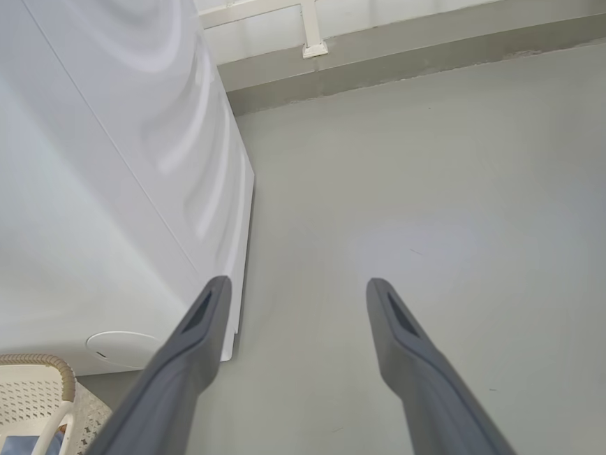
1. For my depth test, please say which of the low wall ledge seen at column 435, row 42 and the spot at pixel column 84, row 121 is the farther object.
The low wall ledge seen at column 435, row 42.
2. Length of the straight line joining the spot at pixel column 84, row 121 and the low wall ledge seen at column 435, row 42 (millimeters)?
835 millimeters.
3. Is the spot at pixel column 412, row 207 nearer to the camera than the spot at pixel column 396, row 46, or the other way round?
The spot at pixel column 412, row 207.
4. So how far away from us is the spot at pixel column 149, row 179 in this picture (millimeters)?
297 millimeters.
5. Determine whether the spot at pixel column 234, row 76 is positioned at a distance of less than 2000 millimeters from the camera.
Yep.
